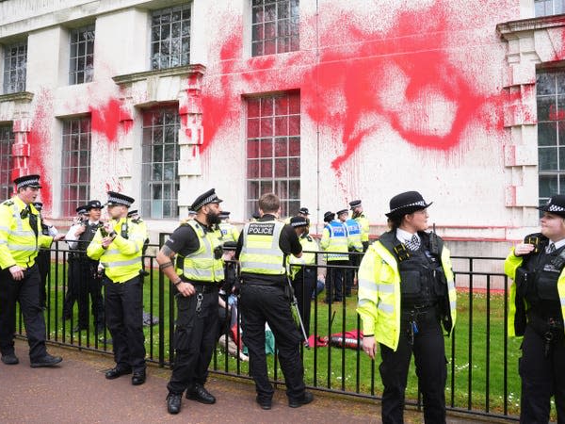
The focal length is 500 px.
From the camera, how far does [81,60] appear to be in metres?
17.6

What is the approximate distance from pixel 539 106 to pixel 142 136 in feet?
37.8

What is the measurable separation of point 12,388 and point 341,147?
31.6 feet

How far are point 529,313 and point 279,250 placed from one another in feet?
7.22

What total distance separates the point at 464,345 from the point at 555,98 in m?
7.24

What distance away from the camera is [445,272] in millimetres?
3714

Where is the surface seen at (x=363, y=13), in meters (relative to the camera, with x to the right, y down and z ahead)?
(2.09, -5.09, 12.81)

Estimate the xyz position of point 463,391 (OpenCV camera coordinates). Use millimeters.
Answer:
(1919, 1900, 5292)

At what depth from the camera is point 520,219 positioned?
11.3 metres

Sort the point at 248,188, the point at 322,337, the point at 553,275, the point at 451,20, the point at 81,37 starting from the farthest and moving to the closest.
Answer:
the point at 81,37
the point at 248,188
the point at 451,20
the point at 322,337
the point at 553,275

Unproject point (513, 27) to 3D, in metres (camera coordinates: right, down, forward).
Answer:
(5.18, -4.12, 11.20)

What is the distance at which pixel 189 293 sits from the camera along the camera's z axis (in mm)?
4775

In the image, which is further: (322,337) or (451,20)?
(451,20)

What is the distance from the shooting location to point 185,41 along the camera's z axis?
1573cm

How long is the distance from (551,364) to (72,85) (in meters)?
17.7

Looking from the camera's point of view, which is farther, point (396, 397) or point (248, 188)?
point (248, 188)

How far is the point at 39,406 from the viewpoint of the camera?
4.72 metres

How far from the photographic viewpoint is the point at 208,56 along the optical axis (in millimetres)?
14773

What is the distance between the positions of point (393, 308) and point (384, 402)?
737 mm

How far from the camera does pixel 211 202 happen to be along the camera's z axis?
502cm

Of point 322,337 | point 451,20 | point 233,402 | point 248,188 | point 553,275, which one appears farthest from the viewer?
point 248,188

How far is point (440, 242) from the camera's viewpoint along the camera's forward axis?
3.82 metres
